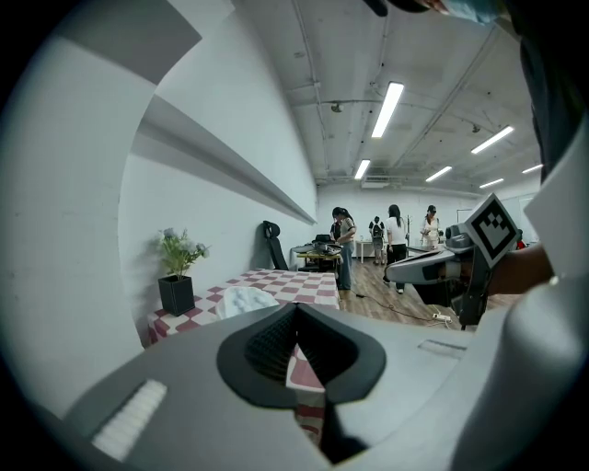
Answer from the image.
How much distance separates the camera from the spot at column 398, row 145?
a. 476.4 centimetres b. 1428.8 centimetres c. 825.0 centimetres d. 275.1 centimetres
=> d
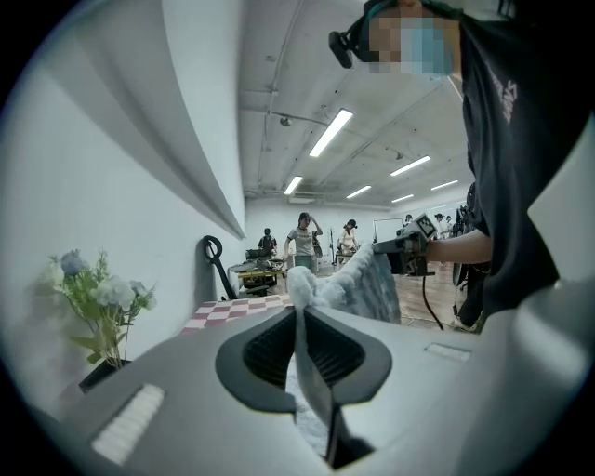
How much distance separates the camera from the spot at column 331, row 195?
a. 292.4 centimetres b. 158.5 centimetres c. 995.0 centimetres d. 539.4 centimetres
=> d
